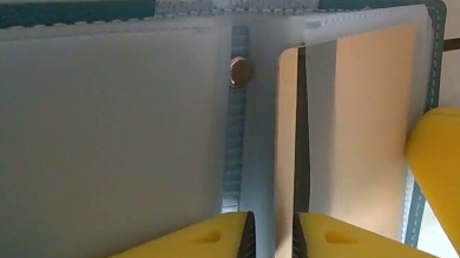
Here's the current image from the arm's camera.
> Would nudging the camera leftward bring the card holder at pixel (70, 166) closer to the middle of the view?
yes
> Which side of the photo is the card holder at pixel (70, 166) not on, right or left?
right
